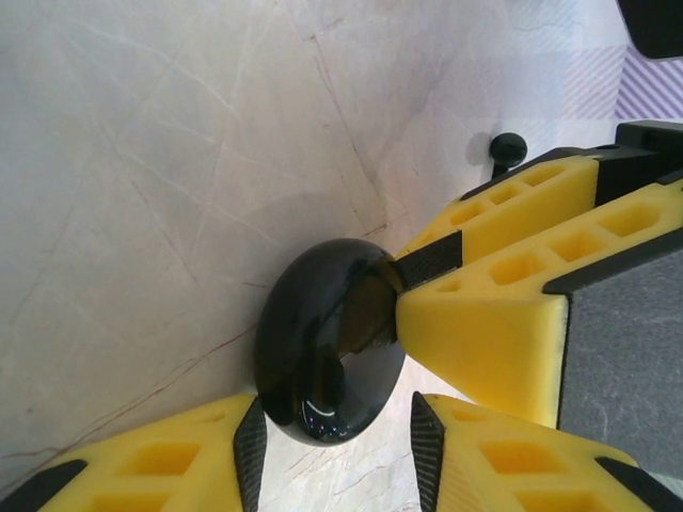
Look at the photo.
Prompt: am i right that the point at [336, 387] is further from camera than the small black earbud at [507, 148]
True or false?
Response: False.

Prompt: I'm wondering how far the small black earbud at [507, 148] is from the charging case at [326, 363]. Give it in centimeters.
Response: About 14.3 cm apart.

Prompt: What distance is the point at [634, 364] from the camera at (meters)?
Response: Roughly 0.077 m.

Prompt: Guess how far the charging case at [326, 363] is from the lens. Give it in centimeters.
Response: The depth is 8.6 cm.

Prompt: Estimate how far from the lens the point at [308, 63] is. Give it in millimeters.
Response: Close to 93 mm.

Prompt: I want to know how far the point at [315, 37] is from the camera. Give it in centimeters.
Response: Somewhere near 9.3 cm.

